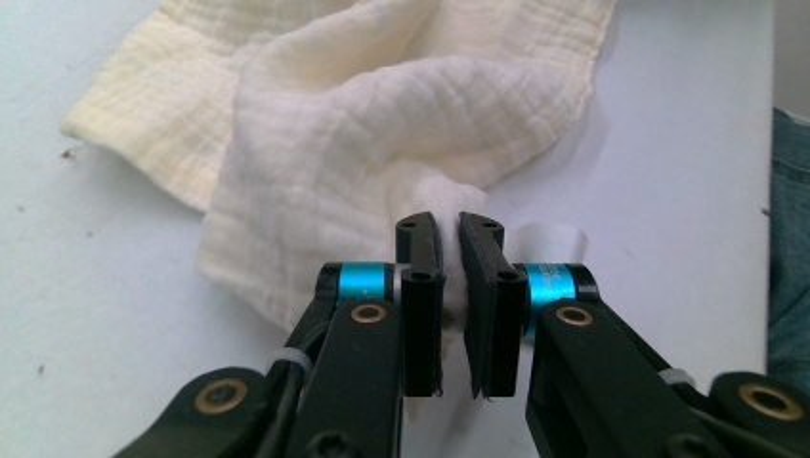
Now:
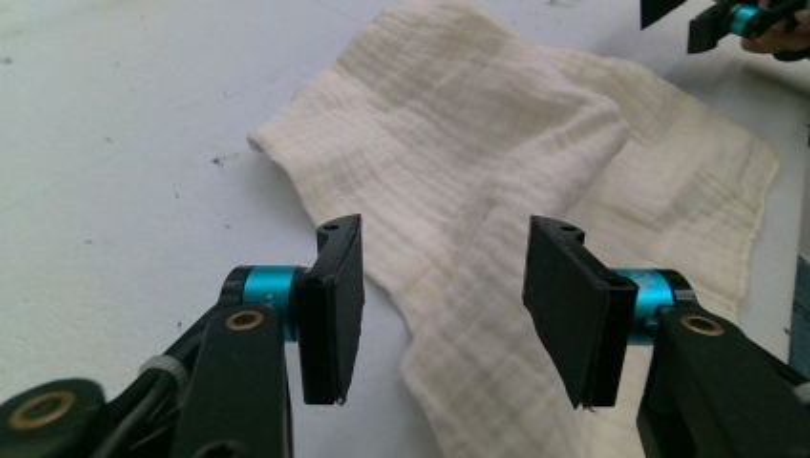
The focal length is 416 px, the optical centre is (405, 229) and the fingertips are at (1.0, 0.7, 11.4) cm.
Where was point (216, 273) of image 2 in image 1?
[85, 295]
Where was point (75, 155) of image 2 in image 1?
out of view
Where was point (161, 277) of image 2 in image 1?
[12, 316]
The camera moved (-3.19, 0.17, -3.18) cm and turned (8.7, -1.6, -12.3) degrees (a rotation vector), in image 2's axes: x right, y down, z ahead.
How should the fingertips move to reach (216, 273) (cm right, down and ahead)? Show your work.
In image 1: (85, 295)
Lens distortion: small
Corrected for the turn = (85, 295) rotated by (-8.7, 1.6, 12.3) degrees = (83, 289)
Shift in x = 83 − 216 = -133 px
Pixels from centre = 83 − 405 = -322 px
Depth = (focal length × move right − pixels from centre × move ahead) ÷ shift = (416 × (-3.19) − (-322) × (-3.18)) ÷ (-133) = (-1327.04 − 1023.96) ÷ (-133) = -2351 ÷ (-133) = 17.7 cm
Right of the camera = (x − centre x) × depth ÷ focal length = (216 − 405) × 17.7 ÷ 416 = -8.0 cm
Down from the camera = (y − centre y) × depth ÷ focal length = (273 − 229) × 17.7 ÷ 416 = 1.9 cm
Offset = (right, down, depth) − fingertips = (-8.0, 1.9, 17.7) − (1.0, 0.7, 11.4) = (-9.0, 1.2, 6.3) cm
Between the fingers? no
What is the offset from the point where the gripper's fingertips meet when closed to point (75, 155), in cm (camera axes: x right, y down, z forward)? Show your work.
In image 1: out of view, so can't triangulate
Estimated depth ≈ 20.2 cm
Right of the camera ≈ -16.2 cm
Down from the camera ≈ -3.6 cm
Offset = (right, down, depth) − fingertips = (-16.2, -3.6, 20.2) − (1.0, 0.7, 11.4) = (-17.2, -4.3, 8.8) cm
Between the fingers? no
